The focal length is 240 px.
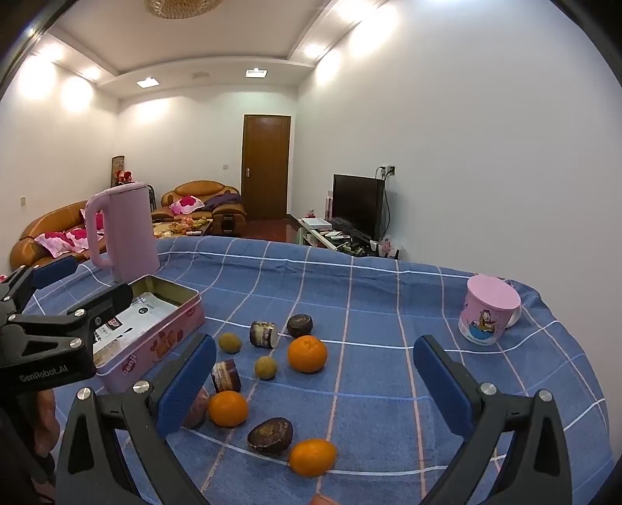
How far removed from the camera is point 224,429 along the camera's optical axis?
0.582 feet

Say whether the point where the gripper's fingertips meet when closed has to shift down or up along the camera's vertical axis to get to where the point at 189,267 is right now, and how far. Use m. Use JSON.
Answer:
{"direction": "up", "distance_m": 0.037}

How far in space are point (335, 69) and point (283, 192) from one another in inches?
104.11

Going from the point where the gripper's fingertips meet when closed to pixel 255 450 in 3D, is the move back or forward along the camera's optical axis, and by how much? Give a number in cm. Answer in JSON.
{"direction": "forward", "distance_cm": 2.1}

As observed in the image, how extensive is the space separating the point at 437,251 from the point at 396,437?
1.29 m

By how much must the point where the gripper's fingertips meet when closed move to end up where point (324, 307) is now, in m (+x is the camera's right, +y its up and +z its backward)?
(0.016, -0.031, -0.274)

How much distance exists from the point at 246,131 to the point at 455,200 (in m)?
3.98

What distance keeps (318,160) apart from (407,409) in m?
3.21

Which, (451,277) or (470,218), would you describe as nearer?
(451,277)

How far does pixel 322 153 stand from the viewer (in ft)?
9.24

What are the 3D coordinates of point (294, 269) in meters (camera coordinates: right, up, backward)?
(-0.038, -0.004, -0.460)

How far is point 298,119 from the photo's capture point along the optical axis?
12.203 feet

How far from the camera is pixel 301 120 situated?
3.58 meters

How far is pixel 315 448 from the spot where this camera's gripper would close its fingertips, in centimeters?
10.8

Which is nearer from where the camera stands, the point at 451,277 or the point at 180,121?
the point at 451,277

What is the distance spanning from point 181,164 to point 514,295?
15.210 feet

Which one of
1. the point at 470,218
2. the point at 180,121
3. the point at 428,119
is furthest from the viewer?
the point at 180,121

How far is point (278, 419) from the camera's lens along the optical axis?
180 millimetres

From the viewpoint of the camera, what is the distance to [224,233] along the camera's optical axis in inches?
127.65

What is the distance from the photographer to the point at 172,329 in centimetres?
26.8

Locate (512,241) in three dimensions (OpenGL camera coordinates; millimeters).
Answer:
(862, 114, -768)

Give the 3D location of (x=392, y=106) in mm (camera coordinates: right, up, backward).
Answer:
(590, 1211, -1426)

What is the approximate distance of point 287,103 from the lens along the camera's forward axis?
377.9cm

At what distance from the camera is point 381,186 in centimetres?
154.4

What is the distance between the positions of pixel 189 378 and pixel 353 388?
0.695ft

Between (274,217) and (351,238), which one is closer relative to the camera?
(351,238)

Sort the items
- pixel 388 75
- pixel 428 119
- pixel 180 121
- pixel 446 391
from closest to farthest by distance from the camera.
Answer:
1. pixel 446 391
2. pixel 428 119
3. pixel 388 75
4. pixel 180 121
